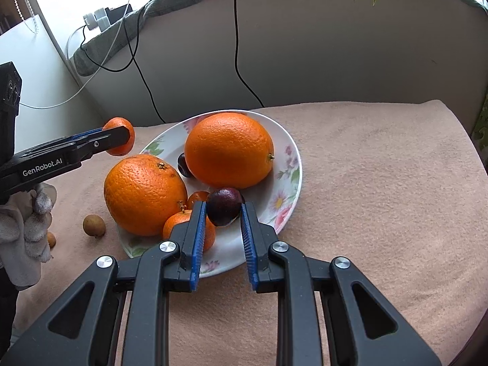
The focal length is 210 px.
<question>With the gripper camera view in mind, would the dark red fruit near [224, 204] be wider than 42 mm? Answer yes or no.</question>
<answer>No</answer>
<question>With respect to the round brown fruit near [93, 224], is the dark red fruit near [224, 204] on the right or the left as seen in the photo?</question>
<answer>Right</answer>
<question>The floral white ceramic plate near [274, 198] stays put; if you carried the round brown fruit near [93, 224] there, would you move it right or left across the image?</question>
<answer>Right</answer>
